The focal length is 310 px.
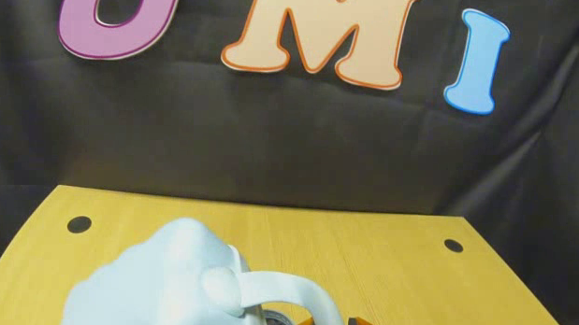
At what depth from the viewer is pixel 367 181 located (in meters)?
0.68

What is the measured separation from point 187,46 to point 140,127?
200 mm

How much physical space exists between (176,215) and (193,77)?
316 mm

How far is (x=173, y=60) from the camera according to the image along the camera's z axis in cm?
47.9

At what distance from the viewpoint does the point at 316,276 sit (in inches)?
19.64

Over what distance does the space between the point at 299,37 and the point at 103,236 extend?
21.74 inches

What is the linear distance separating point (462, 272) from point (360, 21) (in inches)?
25.29

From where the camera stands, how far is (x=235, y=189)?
0.66 m

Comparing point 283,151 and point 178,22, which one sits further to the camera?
point 283,151

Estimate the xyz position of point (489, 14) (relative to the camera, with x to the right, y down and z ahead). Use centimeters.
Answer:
(44.2, -42.7, 51.3)

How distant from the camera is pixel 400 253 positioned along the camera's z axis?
0.59 metres

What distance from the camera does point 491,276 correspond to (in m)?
0.54

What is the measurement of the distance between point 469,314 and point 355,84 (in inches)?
22.01

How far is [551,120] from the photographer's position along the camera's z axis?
0.69 meters

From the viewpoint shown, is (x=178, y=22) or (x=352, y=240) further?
(x=352, y=240)

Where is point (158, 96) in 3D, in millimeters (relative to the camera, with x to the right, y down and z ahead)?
(-248, -144, 515)

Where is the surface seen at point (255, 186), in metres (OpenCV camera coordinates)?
(-0.075, 0.058, 0.660)

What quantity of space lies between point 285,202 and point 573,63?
1036 mm

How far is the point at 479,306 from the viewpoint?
1.458 ft

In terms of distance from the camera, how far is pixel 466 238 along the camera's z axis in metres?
0.68
